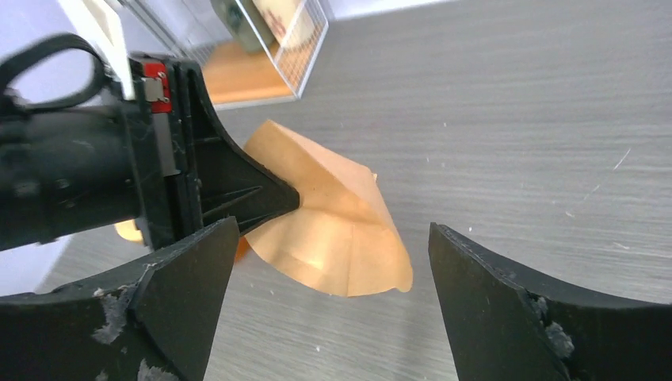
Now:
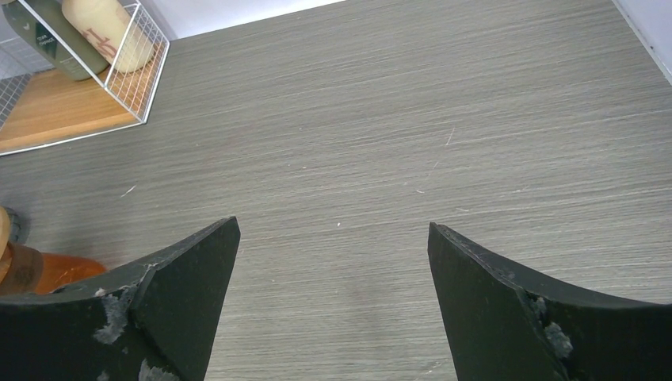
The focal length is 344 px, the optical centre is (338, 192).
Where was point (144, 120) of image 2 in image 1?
[299, 94]
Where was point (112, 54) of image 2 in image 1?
[281, 32]
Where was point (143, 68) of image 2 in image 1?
[303, 47]
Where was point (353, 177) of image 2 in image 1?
[494, 184]
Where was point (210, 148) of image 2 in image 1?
[353, 130]
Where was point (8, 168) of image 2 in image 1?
hidden
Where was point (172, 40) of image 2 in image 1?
[331, 22]
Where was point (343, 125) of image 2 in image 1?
[492, 128]
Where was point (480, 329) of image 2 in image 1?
on the gripper
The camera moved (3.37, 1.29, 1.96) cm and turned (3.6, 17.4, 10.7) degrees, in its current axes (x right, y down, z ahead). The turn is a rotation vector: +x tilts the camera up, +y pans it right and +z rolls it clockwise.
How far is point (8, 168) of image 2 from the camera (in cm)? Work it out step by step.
Same point in image 1: hidden, so can't triangulate
Estimated depth ≈ 56.2 cm
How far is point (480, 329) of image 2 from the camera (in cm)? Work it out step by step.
Same point in image 1: it moves with the camera, so can't triangulate
Estimated depth ≈ 9.5 cm
